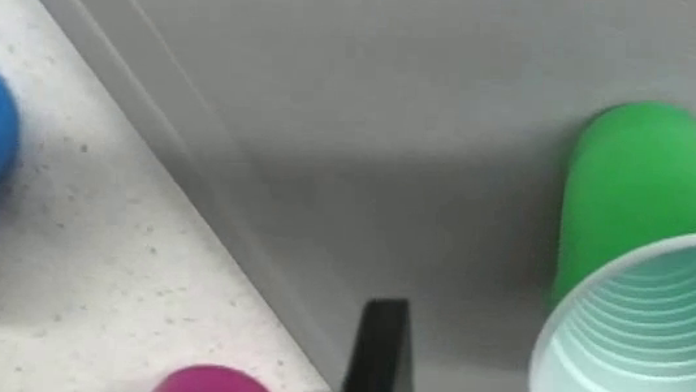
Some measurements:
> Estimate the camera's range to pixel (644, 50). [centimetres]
31.9 cm
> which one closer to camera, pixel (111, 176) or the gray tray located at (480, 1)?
The gray tray located at (480, 1)
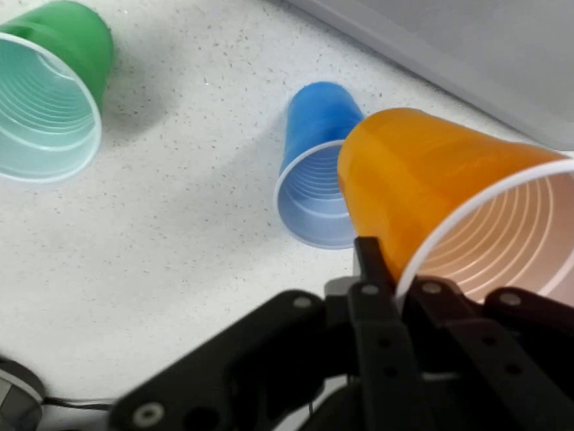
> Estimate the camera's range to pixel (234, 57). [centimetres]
37.1 cm
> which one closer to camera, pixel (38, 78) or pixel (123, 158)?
Pixel (38, 78)
